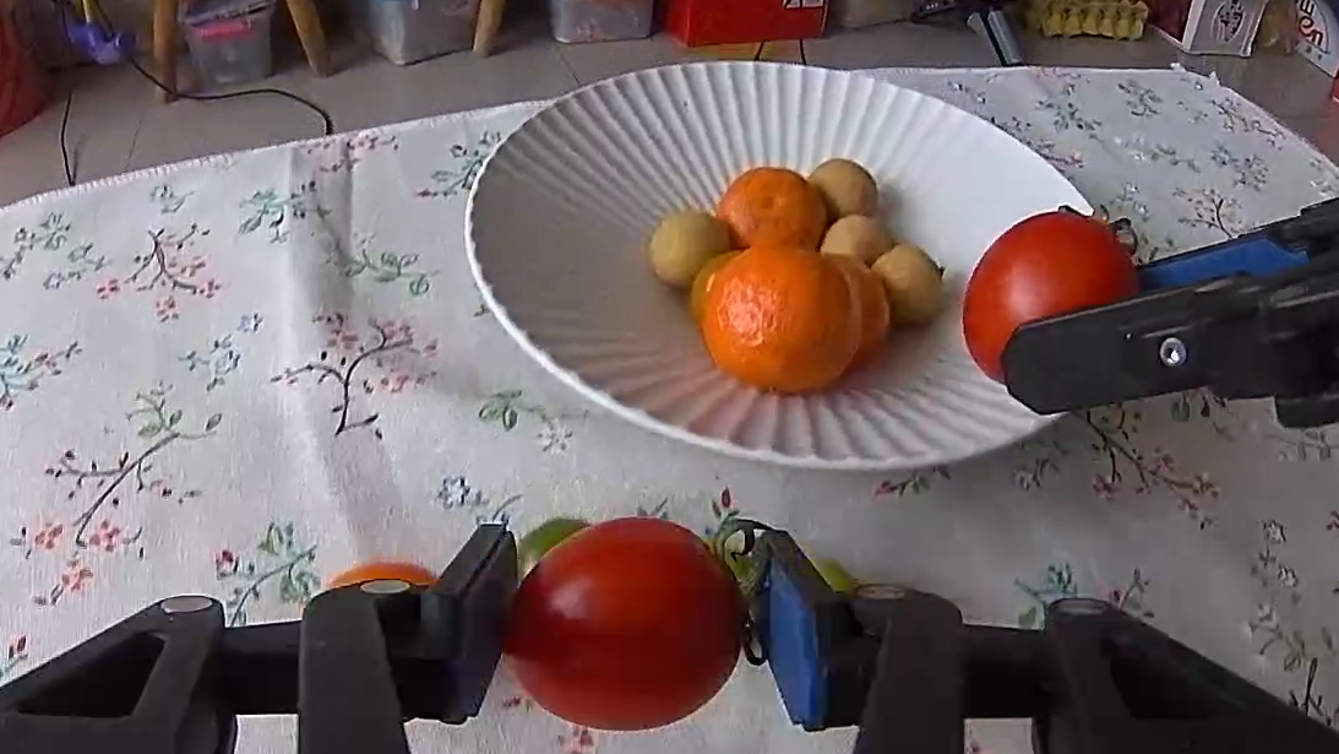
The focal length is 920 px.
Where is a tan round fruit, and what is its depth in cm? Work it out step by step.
Pixel: (690, 238)
Edge pixels: (654, 273), (715, 218)
Span in the image = √((715 − 654)² + (273 − 218)²) = 82 px
Actual span ≈ 2.6 cm
Distance = focal length × actual span ÷ span in the image = 920 × 2.6 ÷ 82 = 29.2 cm
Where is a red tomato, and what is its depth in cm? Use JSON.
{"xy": [621, 632], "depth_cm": 13.1}
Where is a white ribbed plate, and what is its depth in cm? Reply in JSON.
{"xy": [567, 205], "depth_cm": 30.2}
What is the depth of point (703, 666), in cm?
13.5
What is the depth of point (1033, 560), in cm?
23.2
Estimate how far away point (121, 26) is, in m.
1.035
